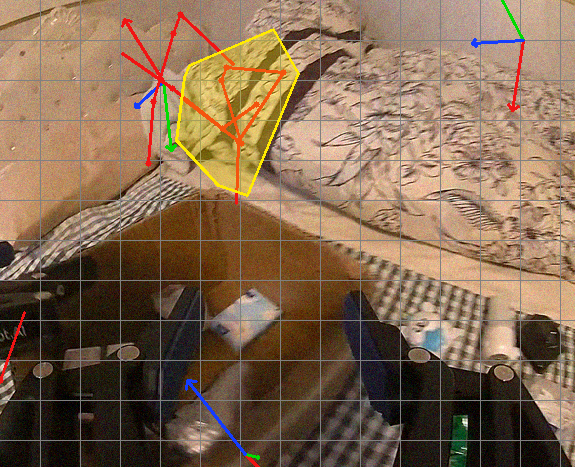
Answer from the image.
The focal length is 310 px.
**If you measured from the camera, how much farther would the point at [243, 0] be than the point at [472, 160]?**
789 mm

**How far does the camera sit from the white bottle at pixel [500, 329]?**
295 mm

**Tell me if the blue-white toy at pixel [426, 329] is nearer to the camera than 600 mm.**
yes

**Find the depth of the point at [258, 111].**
515 mm

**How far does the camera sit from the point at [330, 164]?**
468 mm

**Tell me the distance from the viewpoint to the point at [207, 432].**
169 mm

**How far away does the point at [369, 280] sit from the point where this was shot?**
228 mm

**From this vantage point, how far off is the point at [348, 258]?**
244 mm

